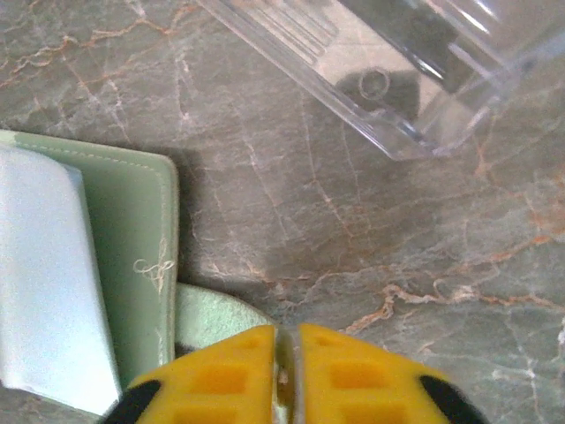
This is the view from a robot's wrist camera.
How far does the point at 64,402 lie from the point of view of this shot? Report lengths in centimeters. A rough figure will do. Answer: Around 13 cm.
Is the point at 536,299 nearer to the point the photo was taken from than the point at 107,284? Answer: Yes.
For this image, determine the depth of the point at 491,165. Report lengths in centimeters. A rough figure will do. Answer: Maybe 9 cm.
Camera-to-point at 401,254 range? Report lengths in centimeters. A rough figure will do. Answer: Somewhere near 10 cm.
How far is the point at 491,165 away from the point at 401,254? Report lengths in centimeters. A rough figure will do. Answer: Somewhere around 3 cm.
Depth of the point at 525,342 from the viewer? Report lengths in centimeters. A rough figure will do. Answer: The point at 525,342 sits about 10 cm away.
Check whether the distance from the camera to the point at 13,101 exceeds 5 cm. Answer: Yes.
